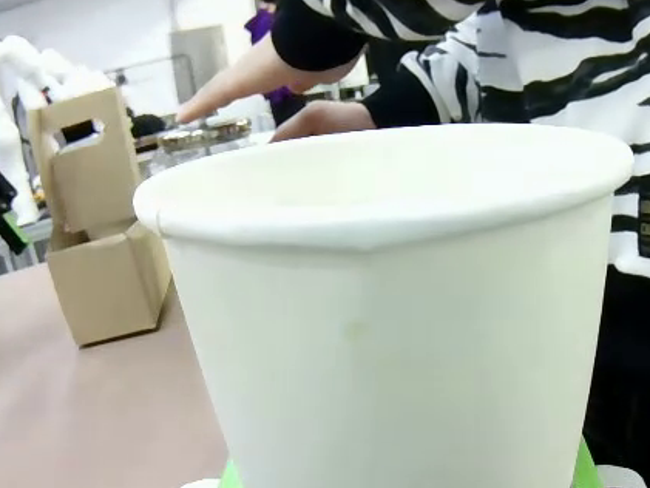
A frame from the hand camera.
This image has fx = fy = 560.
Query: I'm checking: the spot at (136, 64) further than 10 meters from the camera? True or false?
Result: False
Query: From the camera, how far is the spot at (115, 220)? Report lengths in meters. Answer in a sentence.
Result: The depth at the spot at (115, 220) is 0.56 meters.
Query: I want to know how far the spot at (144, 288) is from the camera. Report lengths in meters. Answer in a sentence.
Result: The distance between the lens and the spot at (144, 288) is 0.49 meters.
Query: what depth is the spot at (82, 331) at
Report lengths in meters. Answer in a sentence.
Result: The depth of the spot at (82, 331) is 0.49 meters.
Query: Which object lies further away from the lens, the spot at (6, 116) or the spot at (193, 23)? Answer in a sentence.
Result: Measured from the camera, the farther of the spot at (6, 116) and the spot at (193, 23) is the spot at (193, 23).
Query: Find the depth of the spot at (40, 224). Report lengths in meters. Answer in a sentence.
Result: The spot at (40, 224) is at a depth of 1.91 meters.
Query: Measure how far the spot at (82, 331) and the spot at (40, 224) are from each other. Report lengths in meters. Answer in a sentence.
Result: The distance from the spot at (82, 331) to the spot at (40, 224) is 1.66 meters.
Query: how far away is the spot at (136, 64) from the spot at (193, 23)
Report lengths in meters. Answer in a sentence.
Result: The real-world distance between the spot at (193, 23) and the spot at (136, 64) is approximately 0.76 meters.
